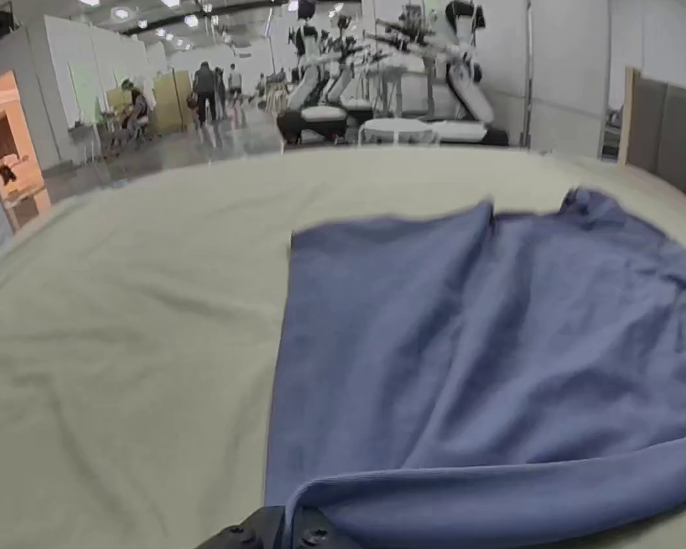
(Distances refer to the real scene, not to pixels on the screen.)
Find the distance between pixel column 346, row 296 and pixel column 399, row 422. The distance separating pixel column 346, row 296 and pixel column 399, row 422 is roughly 13.8 centimeters.
Which is nearer in depth, pixel column 0, row 199 or pixel column 346, row 296? Comparing pixel column 0, row 199 and pixel column 346, row 296, the smaller distance from the camera belongs to pixel column 346, row 296.
What's the z-distance of pixel column 237, row 508 from the camera? Pixel column 237, row 508 is at a depth of 16.1 centimeters.
Could you tell me how far apart pixel column 237, row 508 and pixel column 358, row 119 really are? Pixel column 237, row 508 and pixel column 358, row 119 are 515.7 centimeters apart.
Please report the distance between the lens and pixel column 399, row 422. The distance from the camera to pixel column 399, row 422 is 21.1 centimeters.
Is pixel column 358, row 119 or is pixel column 23, row 239 the farther one from the camera? Comparing pixel column 358, row 119 with pixel column 23, row 239, the object at greater depth is pixel column 358, row 119.
Estimate how far pixel column 23, row 239 lies from pixel column 0, row 199 in the physical scene. The vector from pixel column 0, row 199 to pixel column 23, row 239 has a length of 209.4 centimeters.
Compute the depth of pixel column 252, row 434 in camera coordinates. Along the camera's viewing axis, pixel column 252, row 434 is 20.6 centimeters out.
